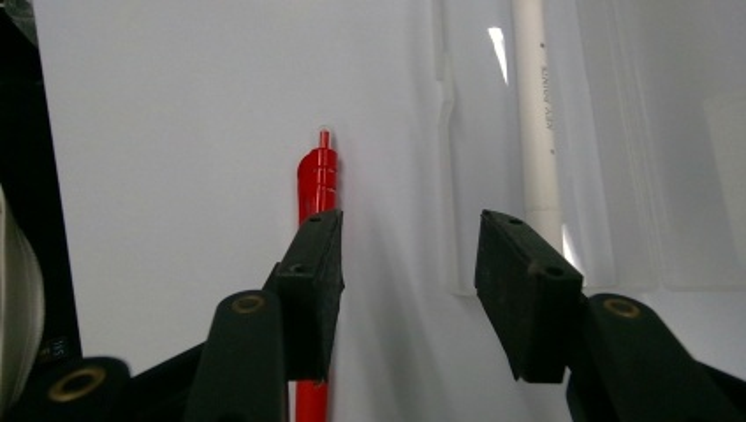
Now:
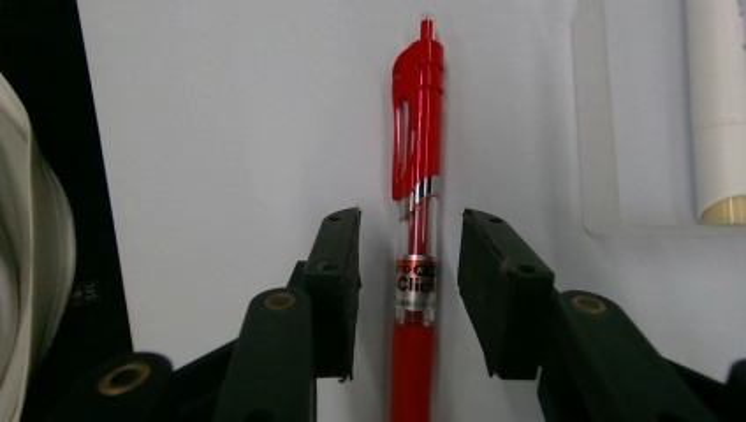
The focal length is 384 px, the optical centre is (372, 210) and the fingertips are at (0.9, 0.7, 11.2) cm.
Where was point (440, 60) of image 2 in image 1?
[334, 165]
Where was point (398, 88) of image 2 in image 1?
[301, 187]
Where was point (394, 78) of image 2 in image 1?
[299, 178]
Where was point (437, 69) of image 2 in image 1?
[331, 172]
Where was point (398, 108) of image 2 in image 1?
[301, 202]
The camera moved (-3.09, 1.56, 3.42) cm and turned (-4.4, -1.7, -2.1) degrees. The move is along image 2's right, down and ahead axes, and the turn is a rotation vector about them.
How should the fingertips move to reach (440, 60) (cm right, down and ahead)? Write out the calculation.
Match in image 1: (334, 165)
Lens distortion: small
Without the rotation = (334, 165) rotated by (4.4, 1.7, 2.1) degrees = (347, 134)
Parallax in x = 347 - 440 = -93 px
Pixels from centre = 347 - 372 = -25 px
Depth = (focal length * move right - pixels from centre * move ahead) / parallax = (384 * (-3.09) - (-25) * 3.42) / (-93) = (-1186.56 - (-85.5)) / (-93) = -1101.06 / (-93) = 11.8 cm
Right of the camera = (x - centre x) * depth / focal length = (440 - 372) * 11.8 / 384 = 2.1 cm
Down from the camera = (y - centre y) * depth / focal length = (60 - 210) * 11.8 / 384 = -4.6 cm
From the fingertips = (right, down, depth) - fingertips = (2.1, -4.6, 11.8) - (0.9, 0.7, 11.2) = (1.2, -5.3, 0.6) cm
Between the fingers? no
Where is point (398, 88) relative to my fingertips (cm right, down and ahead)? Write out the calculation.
Match in image 1: (301, 187)
Lens distortion: small
Without the rotation = (301, 187) rotated by (4.4, 1.7, 2.1) degrees = (314, 155)
Parallax in x = 314 - 398 = -84 px
Pixels from centre = 314 - 372 = -58 px
Depth = (focal length * move right - pixels from centre * move ahead) / parallax = (384 * (-3.09) - (-58) * 3.42) / (-84) = (-1186.56 - (-198.36)) / (-84) = -988.2 / (-84) = 11.8 cm
Right of the camera = (x - centre x) * depth / focal length = (398 - 372) * 11.8 / 384 = 0.8 cm
Down from the camera = (y - centre y) * depth / focal length = (88 - 210) * 11.8 / 384 = -3.7 cm
From the fingertips = (right, down, depth) - fingertips = (0.8, -3.7, 11.8) - (0.9, 0.7, 11.2) = (-0.1, -4.4, 0.6) cm
Between the fingers? no
